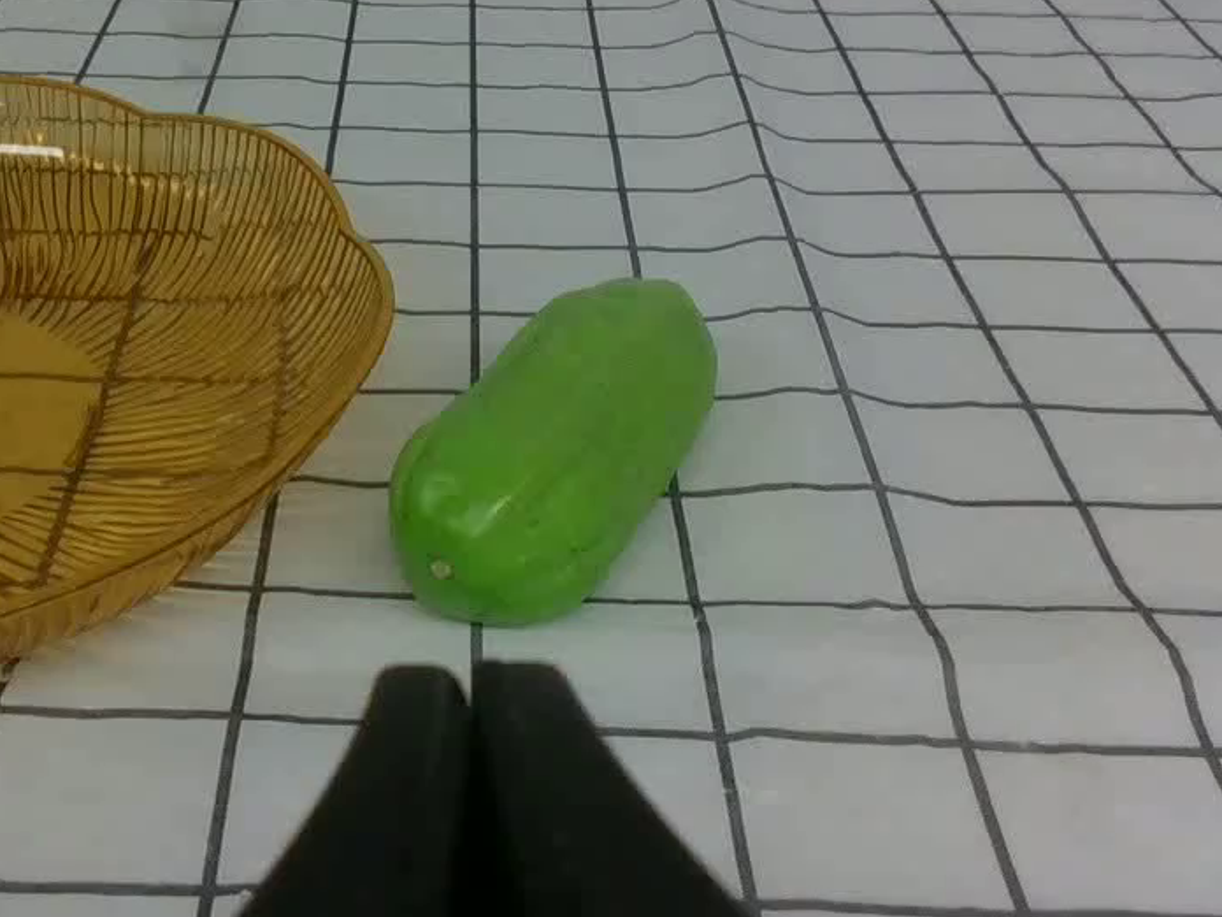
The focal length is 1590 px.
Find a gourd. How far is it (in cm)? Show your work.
Location: (536, 469)
Edge pixels: (481, 374), (634, 530)
Size in pixels = √((634 − 481)² + (530 − 374)²) = 219 px
Actual size ≈ 4.7 cm
Distance = focal length × actual size ÷ size in pixels = 1590 × 4.7 ÷ 219 = 34.1 cm
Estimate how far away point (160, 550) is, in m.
0.302
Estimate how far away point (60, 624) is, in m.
0.306
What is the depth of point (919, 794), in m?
0.303
